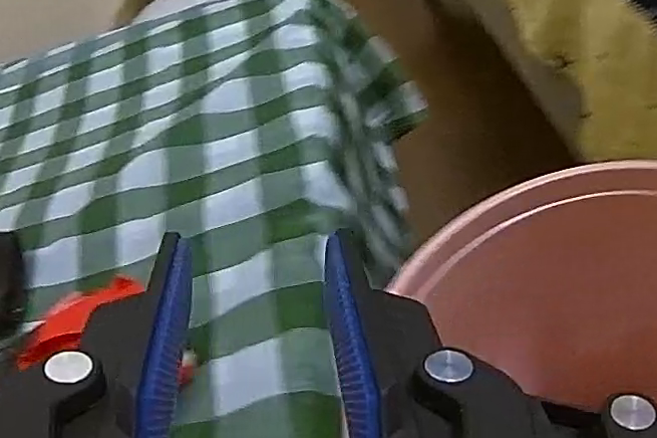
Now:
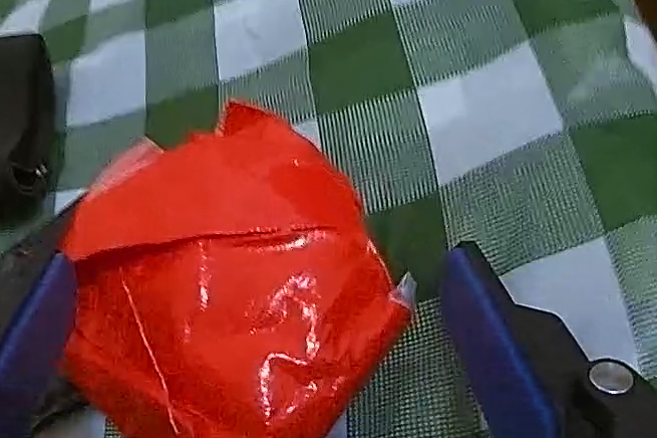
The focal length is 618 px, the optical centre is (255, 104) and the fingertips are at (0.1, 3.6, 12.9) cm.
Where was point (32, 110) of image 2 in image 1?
[12, 275]
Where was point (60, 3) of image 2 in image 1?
[26, 212]
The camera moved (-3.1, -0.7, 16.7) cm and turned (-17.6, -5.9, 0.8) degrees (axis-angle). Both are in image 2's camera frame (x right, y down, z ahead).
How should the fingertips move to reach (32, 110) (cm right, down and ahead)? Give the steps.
Match in image 1: (12, 275)
Lens distortion: too large to triangulate
Depth ≈ 20.2 cm
Right of the camera ≈ -7.6 cm
Down from the camera ≈ 0.2 cm
Offset = (right, down, depth) - fingertips = (-7.6, 0.2, 20.2) - (0.1, 3.6, 12.9) = (-7.7, -3.4, 7.3) cm
Between the fingers? no
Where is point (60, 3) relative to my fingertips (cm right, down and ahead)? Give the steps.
Match in image 1: (26, 212)
Lens distortion: too large to triangulate
Depth ≈ 26.6 cm
Right of the camera ≈ -8.8 cm
Down from the camera ≈ -4.5 cm
Offset = (right, down, depth) - fingertips = (-8.8, -4.5, 26.6) - (0.1, 3.6, 12.9) = (-8.9, -8.1, 13.7) cm
Between the fingers? no
